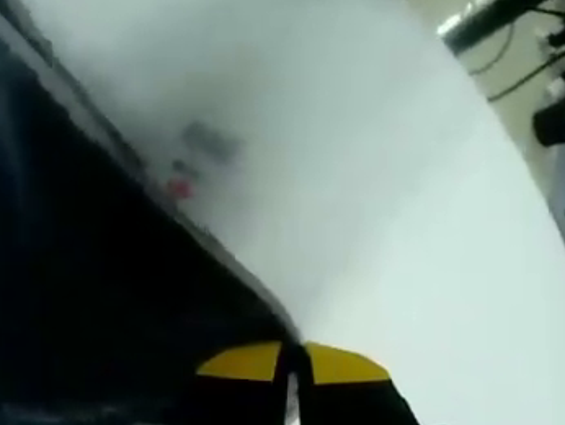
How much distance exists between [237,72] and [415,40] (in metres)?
0.131

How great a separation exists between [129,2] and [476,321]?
0.886 feet

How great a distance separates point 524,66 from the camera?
1.566 m

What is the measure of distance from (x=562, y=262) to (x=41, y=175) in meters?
0.384

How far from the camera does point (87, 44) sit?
12.7 centimetres

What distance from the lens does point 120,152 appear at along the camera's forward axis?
0.409 ft

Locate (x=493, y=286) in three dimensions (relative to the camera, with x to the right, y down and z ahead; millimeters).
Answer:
(142, 53, 199)

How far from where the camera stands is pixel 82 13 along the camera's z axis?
0.415ft

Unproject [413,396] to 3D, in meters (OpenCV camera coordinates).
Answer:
(0.074, 0.106, 0.168)

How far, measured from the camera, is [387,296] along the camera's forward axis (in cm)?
16.7

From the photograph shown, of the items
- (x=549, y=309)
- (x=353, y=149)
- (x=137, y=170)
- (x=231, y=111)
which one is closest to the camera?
(x=137, y=170)

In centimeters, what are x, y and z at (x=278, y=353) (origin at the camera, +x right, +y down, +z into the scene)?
(-0.1, 4.5, 10.3)

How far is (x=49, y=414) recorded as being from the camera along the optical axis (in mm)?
100

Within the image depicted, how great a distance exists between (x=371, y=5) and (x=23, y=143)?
0.689ft

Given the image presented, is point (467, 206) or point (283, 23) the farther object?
point (467, 206)

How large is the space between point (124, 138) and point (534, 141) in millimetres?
2208

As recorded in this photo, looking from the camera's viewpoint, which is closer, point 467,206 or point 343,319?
point 343,319

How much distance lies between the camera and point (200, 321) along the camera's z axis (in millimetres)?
123

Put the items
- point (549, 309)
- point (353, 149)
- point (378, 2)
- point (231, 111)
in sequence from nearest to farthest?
1. point (231, 111)
2. point (353, 149)
3. point (378, 2)
4. point (549, 309)

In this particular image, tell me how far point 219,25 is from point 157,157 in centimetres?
7.5

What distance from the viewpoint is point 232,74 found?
0.151 meters

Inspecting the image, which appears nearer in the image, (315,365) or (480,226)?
(315,365)

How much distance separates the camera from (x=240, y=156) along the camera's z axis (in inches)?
5.83
